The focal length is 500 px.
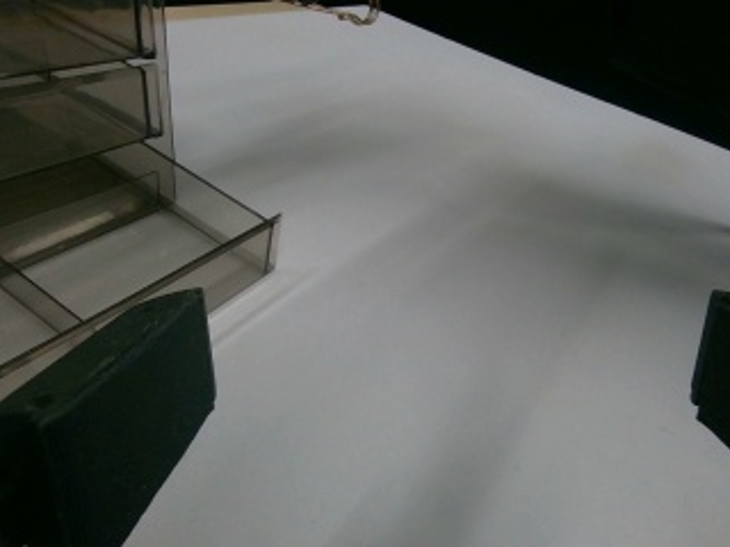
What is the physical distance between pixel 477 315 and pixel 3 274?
0.614 ft

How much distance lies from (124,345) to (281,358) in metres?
0.128

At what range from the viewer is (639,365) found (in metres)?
0.222

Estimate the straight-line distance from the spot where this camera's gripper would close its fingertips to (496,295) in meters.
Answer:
0.140

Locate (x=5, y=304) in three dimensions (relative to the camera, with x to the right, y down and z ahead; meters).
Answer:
(-0.129, 0.011, 0.190)

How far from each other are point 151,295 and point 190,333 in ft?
0.333

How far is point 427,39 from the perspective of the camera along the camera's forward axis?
1.913 feet

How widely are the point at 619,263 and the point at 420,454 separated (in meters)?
0.193

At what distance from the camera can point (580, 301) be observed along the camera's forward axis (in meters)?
0.252

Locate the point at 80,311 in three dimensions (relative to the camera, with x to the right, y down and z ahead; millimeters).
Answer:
(-106, 14, 195)

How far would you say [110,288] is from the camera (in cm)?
20.5

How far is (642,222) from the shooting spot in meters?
0.334

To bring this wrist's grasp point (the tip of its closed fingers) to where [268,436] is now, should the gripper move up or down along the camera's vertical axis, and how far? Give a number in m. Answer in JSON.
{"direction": "down", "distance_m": 0.047}

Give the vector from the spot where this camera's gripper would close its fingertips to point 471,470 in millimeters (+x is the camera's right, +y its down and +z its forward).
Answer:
(17, 61, 56)

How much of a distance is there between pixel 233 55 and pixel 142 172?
0.231 m

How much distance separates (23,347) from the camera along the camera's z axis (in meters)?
0.178

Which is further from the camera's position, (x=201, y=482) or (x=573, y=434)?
(x=573, y=434)

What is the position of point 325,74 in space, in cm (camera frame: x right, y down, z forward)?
(-3.3, -17.2, 43.1)

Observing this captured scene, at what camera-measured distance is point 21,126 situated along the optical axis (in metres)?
0.180

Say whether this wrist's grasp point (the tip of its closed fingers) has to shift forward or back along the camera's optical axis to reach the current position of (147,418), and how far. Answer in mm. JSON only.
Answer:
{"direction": "back", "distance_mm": 43}

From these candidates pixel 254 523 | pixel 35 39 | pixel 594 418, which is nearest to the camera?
pixel 254 523

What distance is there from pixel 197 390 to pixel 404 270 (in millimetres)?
173

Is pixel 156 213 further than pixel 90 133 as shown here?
Yes

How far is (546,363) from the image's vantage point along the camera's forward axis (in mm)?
214

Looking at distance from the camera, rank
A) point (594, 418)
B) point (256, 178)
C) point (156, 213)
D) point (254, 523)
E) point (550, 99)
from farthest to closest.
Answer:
point (550, 99) > point (256, 178) > point (156, 213) > point (594, 418) > point (254, 523)

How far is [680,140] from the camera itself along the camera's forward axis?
19.56 inches
